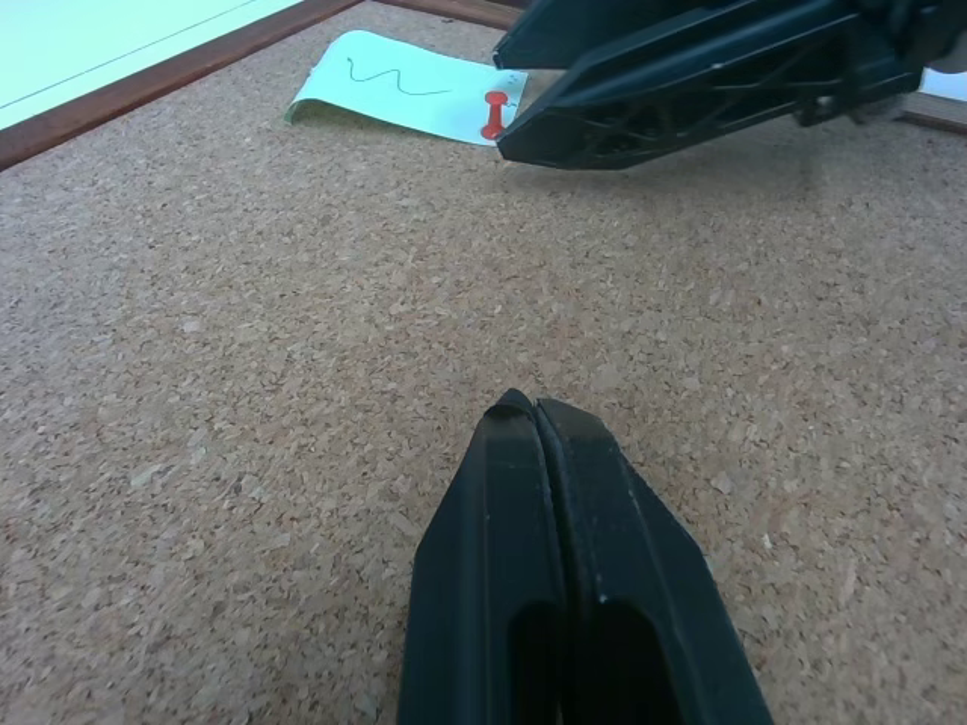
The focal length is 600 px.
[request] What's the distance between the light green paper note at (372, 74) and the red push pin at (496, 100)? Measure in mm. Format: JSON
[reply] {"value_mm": 42}
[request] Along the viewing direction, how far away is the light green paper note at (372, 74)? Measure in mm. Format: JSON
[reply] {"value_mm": 193}
